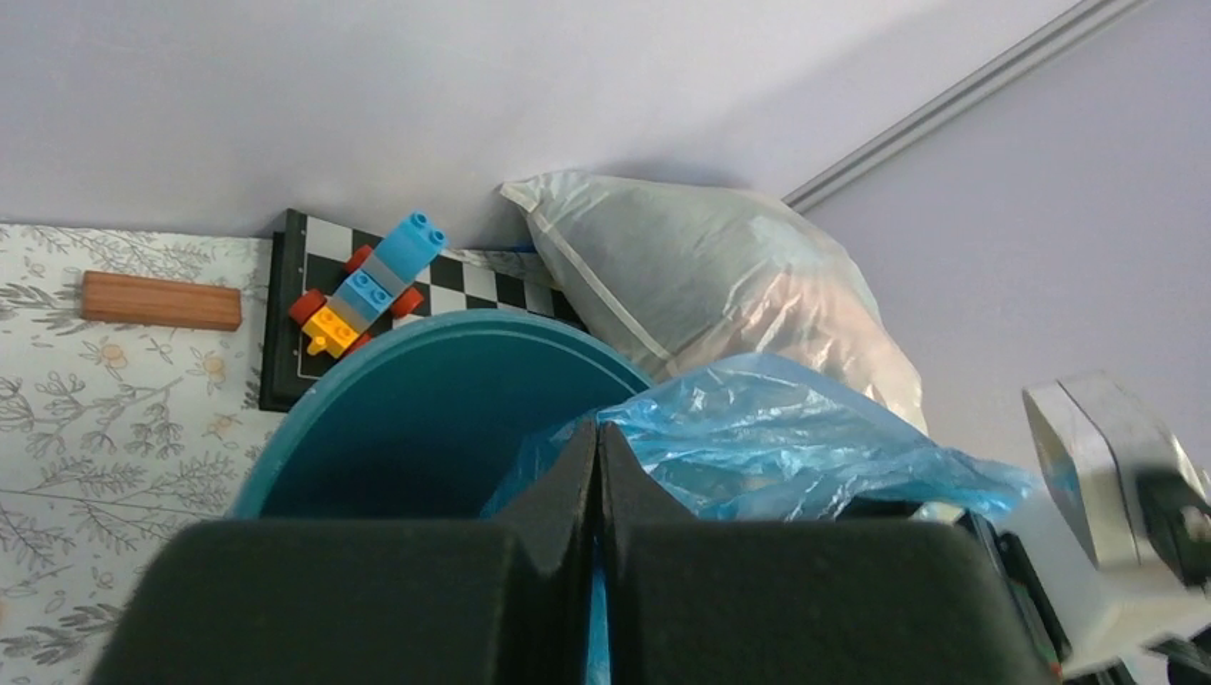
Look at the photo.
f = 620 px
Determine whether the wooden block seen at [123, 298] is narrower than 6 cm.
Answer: yes
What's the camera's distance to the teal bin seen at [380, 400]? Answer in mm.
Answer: 247 mm
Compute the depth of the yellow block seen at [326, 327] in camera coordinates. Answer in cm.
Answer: 43.5 cm
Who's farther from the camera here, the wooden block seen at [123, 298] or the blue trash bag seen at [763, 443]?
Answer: the wooden block
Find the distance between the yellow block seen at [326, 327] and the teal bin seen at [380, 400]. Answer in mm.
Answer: 220 mm
